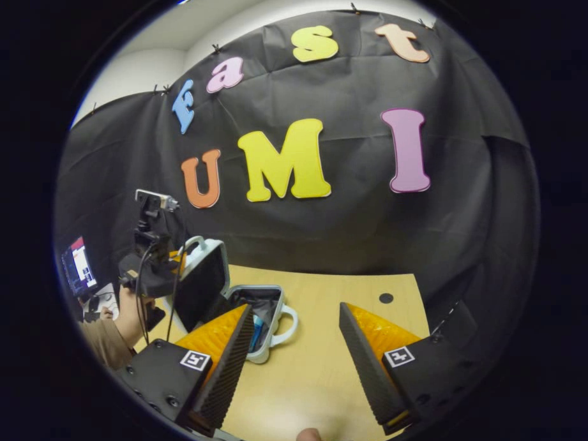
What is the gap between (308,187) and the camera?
79.0cm

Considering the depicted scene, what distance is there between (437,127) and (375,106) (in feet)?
0.770

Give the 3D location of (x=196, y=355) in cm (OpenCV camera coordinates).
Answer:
(-4.7, 7.1, 7.0)

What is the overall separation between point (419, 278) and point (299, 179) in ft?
2.251

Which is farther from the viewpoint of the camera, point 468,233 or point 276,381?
point 468,233

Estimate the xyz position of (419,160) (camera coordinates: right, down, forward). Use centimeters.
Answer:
(43.2, -24.6, 60.8)

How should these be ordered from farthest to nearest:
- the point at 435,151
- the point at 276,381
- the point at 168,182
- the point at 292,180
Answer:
the point at 168,182 > the point at 292,180 > the point at 435,151 > the point at 276,381

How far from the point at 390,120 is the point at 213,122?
787 millimetres

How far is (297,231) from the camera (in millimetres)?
864

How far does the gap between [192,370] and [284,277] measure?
90.7 cm

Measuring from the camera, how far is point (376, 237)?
0.762 metres

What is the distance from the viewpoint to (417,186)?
64.0 centimetres

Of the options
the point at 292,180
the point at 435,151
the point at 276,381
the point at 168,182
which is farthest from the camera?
the point at 168,182

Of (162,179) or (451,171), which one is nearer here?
(451,171)

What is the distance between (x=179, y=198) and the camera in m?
1.086

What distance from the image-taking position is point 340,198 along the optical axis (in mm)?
755

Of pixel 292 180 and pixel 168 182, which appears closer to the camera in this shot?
pixel 292 180

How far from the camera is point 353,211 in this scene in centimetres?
75.6

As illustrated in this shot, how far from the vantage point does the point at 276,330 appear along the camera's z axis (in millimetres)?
583

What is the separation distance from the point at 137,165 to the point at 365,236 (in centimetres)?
134.2

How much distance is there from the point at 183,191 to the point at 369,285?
1.096m

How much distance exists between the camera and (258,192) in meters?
0.877

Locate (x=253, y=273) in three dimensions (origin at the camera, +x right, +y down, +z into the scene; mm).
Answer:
(-204, 300, 1016)
